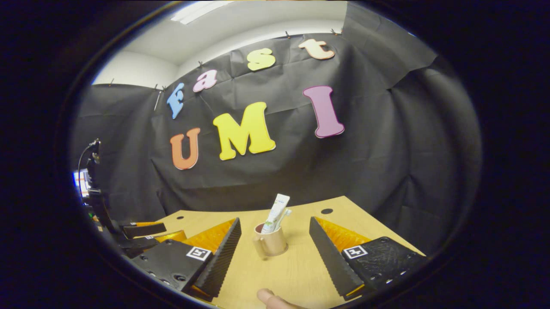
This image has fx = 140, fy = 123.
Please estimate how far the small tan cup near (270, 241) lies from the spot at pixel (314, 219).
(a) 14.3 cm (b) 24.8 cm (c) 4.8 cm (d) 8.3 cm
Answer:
(b)
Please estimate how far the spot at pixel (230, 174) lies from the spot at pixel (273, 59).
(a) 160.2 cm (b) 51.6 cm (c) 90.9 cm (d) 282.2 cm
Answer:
(c)
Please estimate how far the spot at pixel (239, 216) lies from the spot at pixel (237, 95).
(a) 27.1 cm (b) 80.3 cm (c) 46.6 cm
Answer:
(b)
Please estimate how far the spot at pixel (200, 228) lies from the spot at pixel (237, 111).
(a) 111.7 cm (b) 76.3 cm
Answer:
(b)
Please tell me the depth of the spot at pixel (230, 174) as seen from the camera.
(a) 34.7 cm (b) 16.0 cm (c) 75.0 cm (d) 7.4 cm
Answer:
(c)
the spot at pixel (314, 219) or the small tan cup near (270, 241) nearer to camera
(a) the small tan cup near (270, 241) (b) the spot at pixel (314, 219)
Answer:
(b)
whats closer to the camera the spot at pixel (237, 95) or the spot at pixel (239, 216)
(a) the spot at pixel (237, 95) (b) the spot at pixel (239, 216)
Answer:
(b)
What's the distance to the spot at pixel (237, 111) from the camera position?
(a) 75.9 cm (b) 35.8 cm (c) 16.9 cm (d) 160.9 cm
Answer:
(a)
